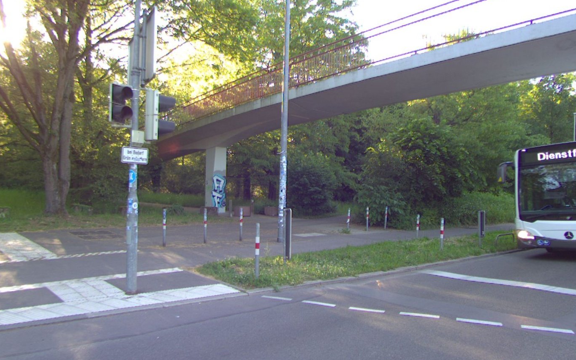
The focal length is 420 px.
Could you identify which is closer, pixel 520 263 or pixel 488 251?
pixel 520 263

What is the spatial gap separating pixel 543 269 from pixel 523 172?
140 inches

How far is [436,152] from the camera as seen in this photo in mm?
20148

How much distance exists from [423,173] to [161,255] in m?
14.1

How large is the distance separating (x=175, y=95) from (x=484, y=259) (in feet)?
28.4

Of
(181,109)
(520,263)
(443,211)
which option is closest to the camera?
(520,263)

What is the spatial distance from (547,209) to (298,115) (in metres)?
11.3

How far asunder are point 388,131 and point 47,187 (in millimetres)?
17197

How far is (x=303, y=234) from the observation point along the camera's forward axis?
1437 cm

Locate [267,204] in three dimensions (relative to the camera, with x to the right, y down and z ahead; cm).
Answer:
(-126, 137, 2449)

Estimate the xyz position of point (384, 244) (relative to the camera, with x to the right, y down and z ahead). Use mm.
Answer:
(2711, 1768, 12107)

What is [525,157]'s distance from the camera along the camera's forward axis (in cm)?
1203

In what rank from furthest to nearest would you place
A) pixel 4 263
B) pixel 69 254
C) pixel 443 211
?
pixel 443 211, pixel 69 254, pixel 4 263

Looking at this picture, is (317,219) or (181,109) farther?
(181,109)

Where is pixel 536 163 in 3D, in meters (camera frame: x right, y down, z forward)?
(6.59, -0.41, 11.85)

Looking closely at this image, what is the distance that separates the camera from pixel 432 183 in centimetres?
1950

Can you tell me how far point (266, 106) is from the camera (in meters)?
19.1

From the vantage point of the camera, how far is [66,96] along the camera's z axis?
1567 cm

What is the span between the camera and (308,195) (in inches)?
918

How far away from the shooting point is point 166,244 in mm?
10632

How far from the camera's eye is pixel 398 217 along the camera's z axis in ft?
61.4

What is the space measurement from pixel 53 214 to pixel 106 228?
3.45 metres

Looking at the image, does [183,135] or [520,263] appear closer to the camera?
[520,263]
